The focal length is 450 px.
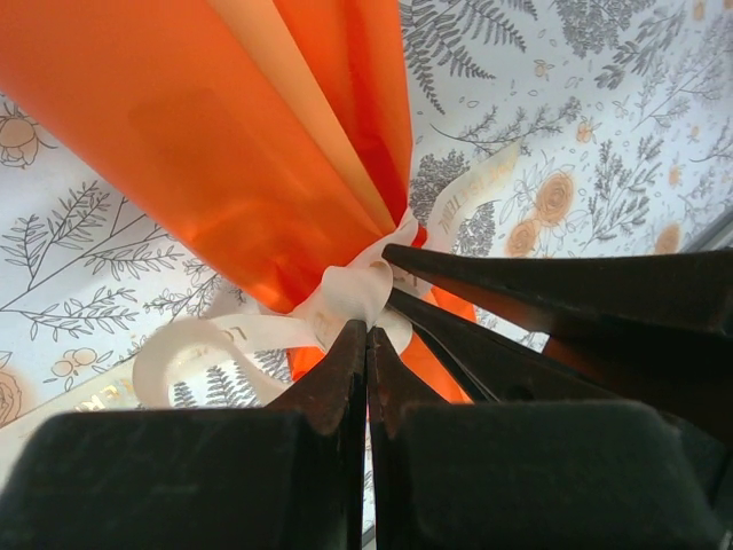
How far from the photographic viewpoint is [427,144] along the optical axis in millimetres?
268

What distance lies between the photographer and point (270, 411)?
0.034 metres

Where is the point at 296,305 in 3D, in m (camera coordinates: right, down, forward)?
(-0.031, 0.014, 0.211)

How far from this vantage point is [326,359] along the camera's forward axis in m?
0.108

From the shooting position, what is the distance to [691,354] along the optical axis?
108 millimetres

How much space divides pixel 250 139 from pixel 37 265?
0.111 m

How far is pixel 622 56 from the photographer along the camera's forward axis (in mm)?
324

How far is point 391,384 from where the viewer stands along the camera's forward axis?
9.1 centimetres

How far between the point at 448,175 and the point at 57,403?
0.245m

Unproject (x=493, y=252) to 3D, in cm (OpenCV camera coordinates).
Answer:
(9.4, -1.7, 32.1)

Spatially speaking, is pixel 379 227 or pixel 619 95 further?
pixel 619 95

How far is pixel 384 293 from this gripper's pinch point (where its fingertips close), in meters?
0.024

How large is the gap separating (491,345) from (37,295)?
0.630 feet

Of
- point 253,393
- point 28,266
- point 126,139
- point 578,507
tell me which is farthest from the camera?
point 253,393

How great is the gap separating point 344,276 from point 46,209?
130 millimetres

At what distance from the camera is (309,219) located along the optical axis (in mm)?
192

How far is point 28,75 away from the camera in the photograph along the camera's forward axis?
142 mm

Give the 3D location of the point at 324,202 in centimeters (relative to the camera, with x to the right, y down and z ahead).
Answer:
(-1.6, -3.1, 19.0)

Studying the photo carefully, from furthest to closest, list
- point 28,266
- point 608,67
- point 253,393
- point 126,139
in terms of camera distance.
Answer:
point 608,67 → point 253,393 → point 28,266 → point 126,139

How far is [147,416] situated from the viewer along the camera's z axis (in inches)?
1.33

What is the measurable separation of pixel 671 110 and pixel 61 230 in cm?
44.5

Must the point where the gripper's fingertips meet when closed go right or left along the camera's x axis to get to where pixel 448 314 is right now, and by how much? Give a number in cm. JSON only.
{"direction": "right", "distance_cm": 2.9}

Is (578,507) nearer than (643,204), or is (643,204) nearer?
(578,507)

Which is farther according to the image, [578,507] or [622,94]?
[622,94]

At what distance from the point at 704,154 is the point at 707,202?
0.055m

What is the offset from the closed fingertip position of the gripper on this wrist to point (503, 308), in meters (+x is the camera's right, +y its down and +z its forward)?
(0.049, -0.007, 0.010)

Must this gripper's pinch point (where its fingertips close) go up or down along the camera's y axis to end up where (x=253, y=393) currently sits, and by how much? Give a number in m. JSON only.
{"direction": "down", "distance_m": 0.050}
